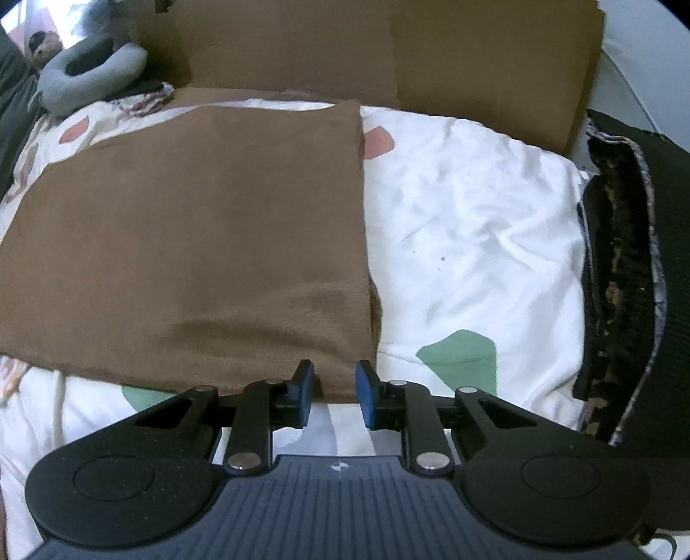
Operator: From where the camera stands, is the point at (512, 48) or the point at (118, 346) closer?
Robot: The point at (118, 346), I think.
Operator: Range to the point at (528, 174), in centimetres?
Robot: Somewhere near 26.8 centimeters.
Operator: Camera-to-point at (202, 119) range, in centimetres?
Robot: 33.5 centimeters.
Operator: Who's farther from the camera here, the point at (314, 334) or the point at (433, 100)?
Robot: The point at (433, 100), it's more distant.
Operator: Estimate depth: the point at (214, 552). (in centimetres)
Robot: Estimated at 3.3 centimeters.
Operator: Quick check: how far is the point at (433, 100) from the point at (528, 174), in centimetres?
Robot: I get 17.7 centimeters.
